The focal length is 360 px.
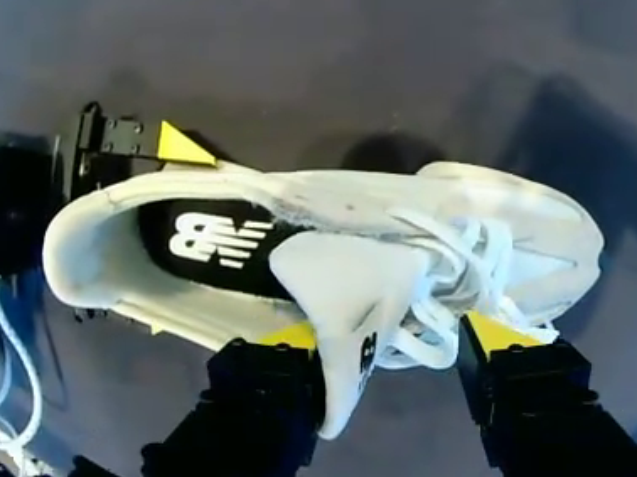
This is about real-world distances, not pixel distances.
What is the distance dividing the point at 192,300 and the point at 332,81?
0.154 meters

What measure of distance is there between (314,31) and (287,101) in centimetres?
5.1

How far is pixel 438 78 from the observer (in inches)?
7.87

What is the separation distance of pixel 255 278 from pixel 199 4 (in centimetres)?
19.5

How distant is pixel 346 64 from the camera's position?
20.5 centimetres

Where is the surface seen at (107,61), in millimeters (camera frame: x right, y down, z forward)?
(-179, -127, 222)

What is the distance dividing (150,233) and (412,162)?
0.538 ft

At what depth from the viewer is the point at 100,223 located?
5.38 inches

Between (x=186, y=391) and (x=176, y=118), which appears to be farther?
(x=186, y=391)

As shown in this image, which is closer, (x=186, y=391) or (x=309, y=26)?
(x=309, y=26)

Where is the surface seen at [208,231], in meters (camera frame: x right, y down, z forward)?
(-0.060, -0.002, 0.186)

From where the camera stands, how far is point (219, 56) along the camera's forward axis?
0.213 meters

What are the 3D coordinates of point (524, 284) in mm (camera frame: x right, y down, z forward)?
(103, 26, 158)

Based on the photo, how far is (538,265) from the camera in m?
0.155

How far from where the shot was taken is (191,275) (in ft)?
0.644

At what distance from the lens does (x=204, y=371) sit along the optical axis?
9.86 inches

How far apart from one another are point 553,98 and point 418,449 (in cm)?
29.0

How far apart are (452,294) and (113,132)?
204mm

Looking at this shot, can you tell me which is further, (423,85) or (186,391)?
(186,391)

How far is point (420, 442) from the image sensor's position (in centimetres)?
24.4

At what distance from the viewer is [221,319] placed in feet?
0.562
